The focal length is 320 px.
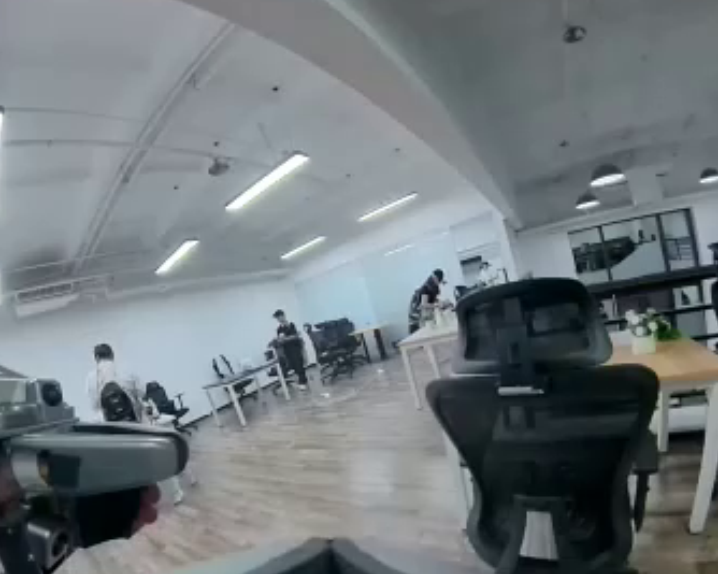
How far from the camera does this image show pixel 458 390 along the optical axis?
2.362ft

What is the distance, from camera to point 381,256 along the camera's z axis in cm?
675.3

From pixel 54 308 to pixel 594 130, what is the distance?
9.48 m

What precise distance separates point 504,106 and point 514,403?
476.5 cm

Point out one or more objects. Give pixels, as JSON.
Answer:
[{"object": "desk", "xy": [680, 364]}]

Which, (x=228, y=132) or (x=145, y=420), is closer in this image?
(x=145, y=420)

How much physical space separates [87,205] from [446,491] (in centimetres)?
485.9

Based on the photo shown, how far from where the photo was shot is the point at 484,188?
3741mm

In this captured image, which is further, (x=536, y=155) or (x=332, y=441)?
(x=536, y=155)

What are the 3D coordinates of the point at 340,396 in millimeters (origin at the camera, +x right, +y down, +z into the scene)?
(-276, 1699, 4866)

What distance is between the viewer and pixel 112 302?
492.1 cm

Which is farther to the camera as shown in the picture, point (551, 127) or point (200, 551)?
point (551, 127)

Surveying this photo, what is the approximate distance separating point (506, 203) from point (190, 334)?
19.407 feet

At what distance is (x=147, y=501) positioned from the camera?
0.547 ft

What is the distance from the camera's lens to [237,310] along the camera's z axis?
21.141ft

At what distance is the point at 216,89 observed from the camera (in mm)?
3008

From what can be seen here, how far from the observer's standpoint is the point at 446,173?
660.3 cm

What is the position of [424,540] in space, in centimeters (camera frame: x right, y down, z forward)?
(38.2, 130.7, 136.0)
